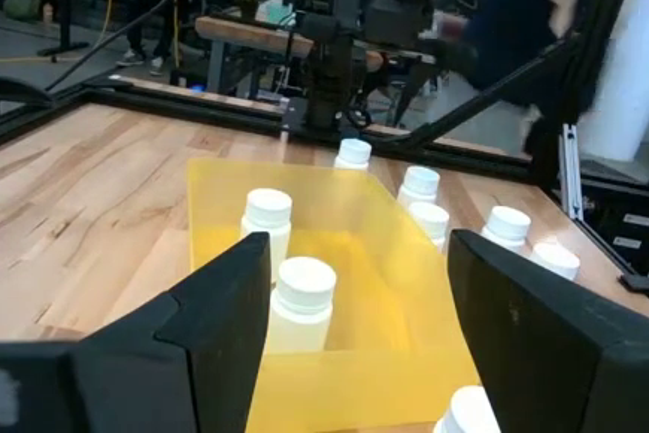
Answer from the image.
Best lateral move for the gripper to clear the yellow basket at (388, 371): left.
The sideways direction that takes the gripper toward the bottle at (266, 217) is left.
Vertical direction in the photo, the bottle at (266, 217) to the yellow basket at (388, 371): down.
